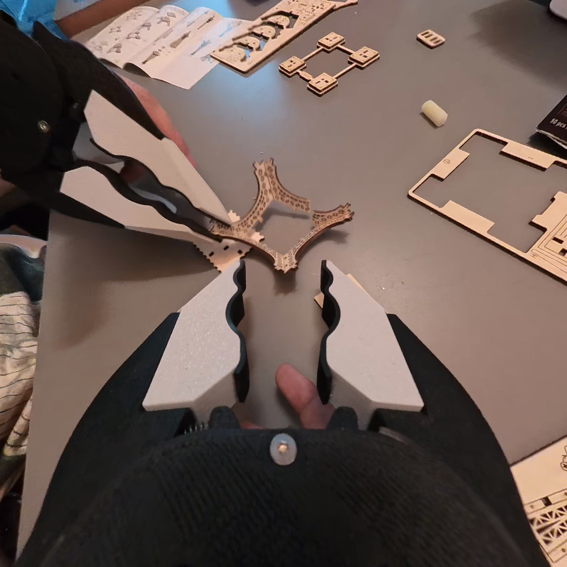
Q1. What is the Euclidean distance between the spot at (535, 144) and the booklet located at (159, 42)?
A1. Around 51.0 cm.

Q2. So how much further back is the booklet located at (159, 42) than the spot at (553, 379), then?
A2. Around 24.4 cm.

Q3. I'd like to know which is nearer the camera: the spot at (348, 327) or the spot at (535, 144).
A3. The spot at (348, 327).

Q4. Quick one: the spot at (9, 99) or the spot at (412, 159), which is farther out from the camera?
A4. The spot at (412, 159).

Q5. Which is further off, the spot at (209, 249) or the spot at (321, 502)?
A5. The spot at (209, 249).

